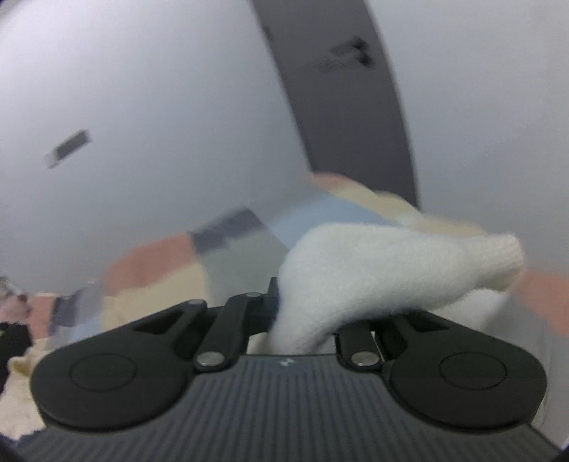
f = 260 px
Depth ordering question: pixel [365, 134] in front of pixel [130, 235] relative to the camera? yes
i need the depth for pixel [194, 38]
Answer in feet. About 4.3 feet.
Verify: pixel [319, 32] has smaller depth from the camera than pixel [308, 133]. yes
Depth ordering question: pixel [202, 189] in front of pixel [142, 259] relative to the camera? no
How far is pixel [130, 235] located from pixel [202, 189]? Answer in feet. 1.9 feet
